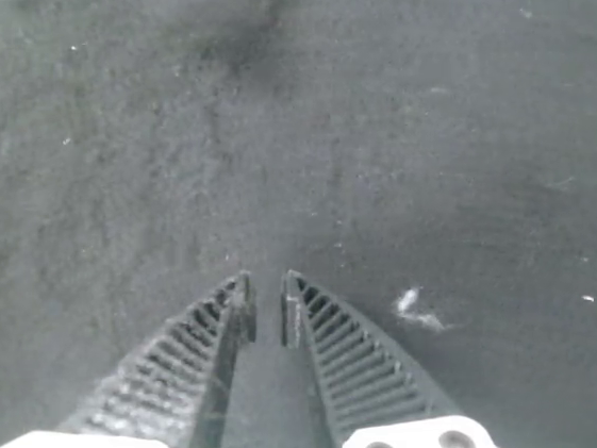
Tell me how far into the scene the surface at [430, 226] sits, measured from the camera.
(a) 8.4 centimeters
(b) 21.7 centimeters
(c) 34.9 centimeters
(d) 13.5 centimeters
d

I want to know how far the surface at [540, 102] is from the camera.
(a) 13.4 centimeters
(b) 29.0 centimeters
a

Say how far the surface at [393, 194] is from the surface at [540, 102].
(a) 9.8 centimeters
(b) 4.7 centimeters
b

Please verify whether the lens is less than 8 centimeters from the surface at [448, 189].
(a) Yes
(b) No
b

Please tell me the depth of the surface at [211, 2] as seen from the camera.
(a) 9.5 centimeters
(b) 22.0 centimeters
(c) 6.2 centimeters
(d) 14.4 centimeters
d

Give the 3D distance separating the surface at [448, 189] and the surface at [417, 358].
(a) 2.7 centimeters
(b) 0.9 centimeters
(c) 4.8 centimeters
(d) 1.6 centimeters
c

